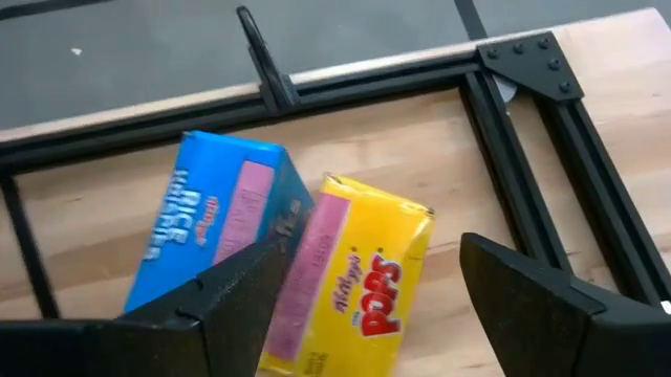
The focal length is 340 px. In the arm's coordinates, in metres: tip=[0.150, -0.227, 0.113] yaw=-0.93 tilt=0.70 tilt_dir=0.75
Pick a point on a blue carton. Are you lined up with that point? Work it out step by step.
Blue carton: pixel (236, 200)
Where the gripper would land, going straight down: (375, 253)
Error right in the image ≈ -0.048 m
Error up in the image ≈ 0.017 m
Image right, in the arm's axes = (cos(yaw), sin(yaw)) = (cos(-0.93), sin(-0.93)) = (0.598, -0.802)
Image up, in the arm's axes = (-sin(yaw), cos(yaw)) = (0.802, 0.598)
Move = error right * image right + error up * image up = -0.048 * (0.598, -0.802) + 0.017 * (0.802, 0.598) = (-0.015, 0.049) m
Target = tip + move = (0.150, -0.227) + (-0.015, 0.049) = (0.135, -0.178) m
Length of the move = sqrt((-0.015)^2 + 0.049^2) = 0.051 m
Lined up (within 0.02 m)? 0.051 >= 0.02, so no
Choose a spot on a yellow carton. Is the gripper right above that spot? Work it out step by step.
Yellow carton: pixel (339, 323)
Where the gripper would land, going straight down: (375, 253)
Error right in the image ≈ -0.014 m
Error up in the image ≈ -0.023 m
Image right, in the arm's axes = (cos(yaw), sin(yaw)) = (cos(-0.93), sin(-0.93)) = (0.598, -0.802)
Image up, in the arm's axes = (-sin(yaw), cos(yaw)) = (0.802, 0.598)
Move = error right * image right + error up * image up = -0.014 * (0.598, -0.802) + (-0.023) * (0.802, 0.598) = (-0.027, -0.003) m
Target = tip + move = (0.150, -0.227) + (-0.027, -0.003) = (0.123, -0.230) m
Length of the move = sqrt((-0.027)^2 + (-0.003)^2) = 0.027 m
Lined up (within 0.02 m)? 0.027 >= 0.02, so no
